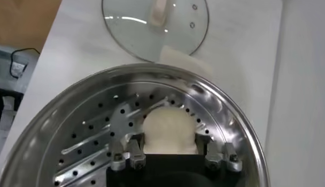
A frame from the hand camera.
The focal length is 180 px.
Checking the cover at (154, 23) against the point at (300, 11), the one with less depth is the cover at (154, 23).
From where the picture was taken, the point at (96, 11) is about 17.1 in away.
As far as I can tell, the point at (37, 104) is 14.8 in from the camera.
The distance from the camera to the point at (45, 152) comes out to 8.4 in.
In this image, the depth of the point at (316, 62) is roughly 16.1 in.
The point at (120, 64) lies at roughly 16.7 in from the camera.
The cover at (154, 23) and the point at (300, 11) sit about 16.6 in from each other.
